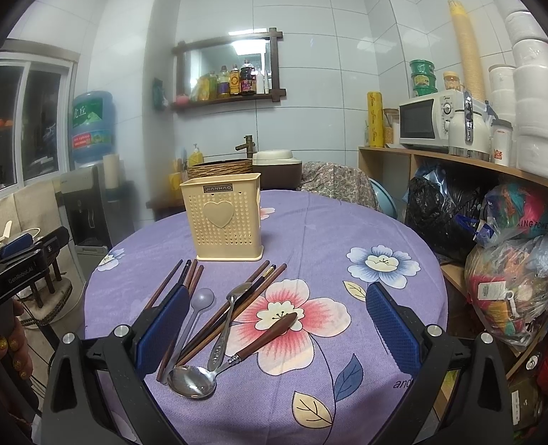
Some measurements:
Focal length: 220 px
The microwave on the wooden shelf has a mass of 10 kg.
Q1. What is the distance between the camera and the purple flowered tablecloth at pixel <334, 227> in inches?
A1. 20.8 inches

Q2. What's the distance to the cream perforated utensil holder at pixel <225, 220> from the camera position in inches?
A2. 15.0 inches

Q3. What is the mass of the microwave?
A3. 10 kg

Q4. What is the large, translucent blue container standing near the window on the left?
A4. It is a large water bottle, of the kind used on a water dispenser.

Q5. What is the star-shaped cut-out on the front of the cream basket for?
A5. The shape on the front of the cream basket is a heart, not a star.

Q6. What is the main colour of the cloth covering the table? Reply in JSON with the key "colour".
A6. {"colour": "purple"}

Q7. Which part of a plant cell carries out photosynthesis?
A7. The chloroplast

